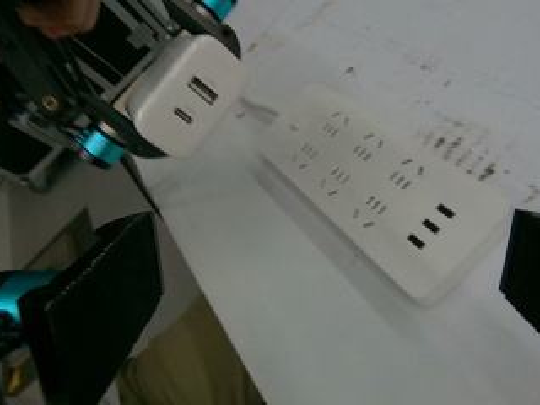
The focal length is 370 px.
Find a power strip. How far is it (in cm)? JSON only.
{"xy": [417, 213], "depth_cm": 25.3}
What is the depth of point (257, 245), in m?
0.341
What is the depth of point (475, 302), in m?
0.238
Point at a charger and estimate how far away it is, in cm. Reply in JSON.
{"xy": [186, 93], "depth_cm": 14.2}
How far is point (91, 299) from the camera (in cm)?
6.8
